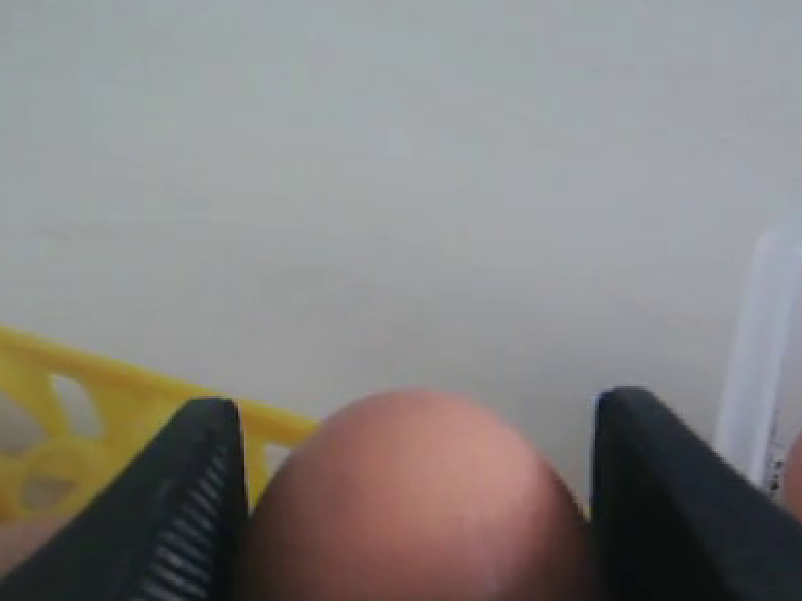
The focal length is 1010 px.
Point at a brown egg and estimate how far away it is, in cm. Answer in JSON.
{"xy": [417, 575], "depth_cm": 9.1}
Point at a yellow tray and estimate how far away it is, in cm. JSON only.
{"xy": [93, 411], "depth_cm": 19.3}
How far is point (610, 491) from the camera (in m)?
0.11
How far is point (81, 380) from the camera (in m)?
0.19
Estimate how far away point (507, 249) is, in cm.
23.5
